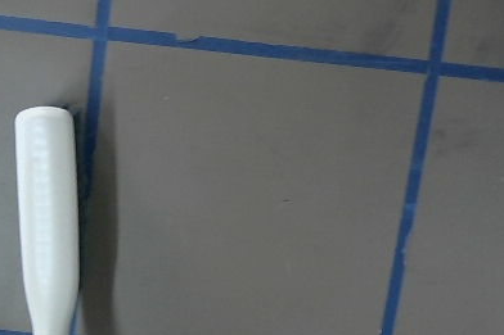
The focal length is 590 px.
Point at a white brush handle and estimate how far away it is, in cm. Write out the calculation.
Location: (45, 136)
Edges: (26, 295), (76, 293)
Size in the image = √((76 - 26)² + (295 - 293)²) = 50 px
Real size ≈ 3.4 cm
Depth = focal length · real size / size in the image = 590 · 3.4 / 50 = 40.1 cm
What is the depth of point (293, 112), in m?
0.439
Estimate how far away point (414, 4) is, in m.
0.428
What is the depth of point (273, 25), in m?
0.431
